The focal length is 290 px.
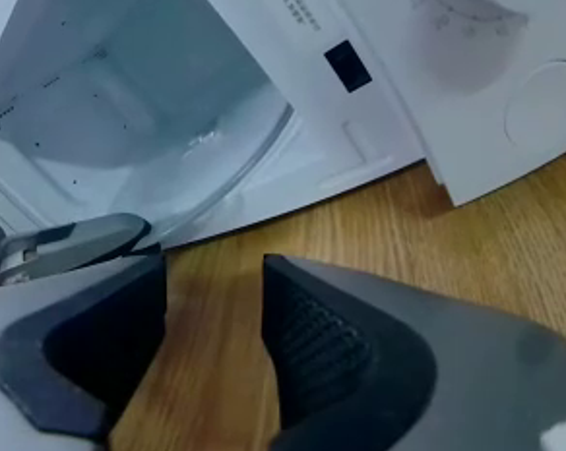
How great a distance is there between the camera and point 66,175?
28.0 cm

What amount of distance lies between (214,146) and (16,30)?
0.191m

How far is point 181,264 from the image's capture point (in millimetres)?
254

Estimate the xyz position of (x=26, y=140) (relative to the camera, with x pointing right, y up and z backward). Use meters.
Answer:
(-0.271, 0.070, -0.231)

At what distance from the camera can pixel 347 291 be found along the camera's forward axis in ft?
0.279

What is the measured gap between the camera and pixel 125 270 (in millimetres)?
86

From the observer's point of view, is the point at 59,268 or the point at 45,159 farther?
the point at 45,159

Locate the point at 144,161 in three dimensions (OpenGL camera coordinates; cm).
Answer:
(-17.8, 7.5, -34.6)

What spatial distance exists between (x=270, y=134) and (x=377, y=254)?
0.102 meters

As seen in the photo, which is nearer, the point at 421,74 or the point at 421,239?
the point at 421,74

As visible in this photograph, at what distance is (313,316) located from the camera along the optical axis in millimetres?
84

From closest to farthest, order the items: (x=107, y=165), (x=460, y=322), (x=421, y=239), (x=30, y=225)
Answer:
(x=460, y=322) → (x=421, y=239) → (x=30, y=225) → (x=107, y=165)

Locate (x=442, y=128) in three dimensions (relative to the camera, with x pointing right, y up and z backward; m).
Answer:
(0.062, 0.032, -0.104)

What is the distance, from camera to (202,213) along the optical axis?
0.647 ft

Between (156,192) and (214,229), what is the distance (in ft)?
0.341

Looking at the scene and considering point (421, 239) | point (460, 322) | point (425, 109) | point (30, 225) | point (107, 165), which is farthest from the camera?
point (107, 165)

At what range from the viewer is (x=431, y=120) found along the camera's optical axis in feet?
0.336

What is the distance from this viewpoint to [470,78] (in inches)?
3.33

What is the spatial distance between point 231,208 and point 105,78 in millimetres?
321

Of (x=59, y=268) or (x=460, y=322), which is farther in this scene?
(x=59, y=268)

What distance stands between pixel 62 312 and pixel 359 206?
158 millimetres

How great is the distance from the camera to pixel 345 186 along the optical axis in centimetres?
16.4

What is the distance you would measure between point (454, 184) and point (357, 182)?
5.0cm
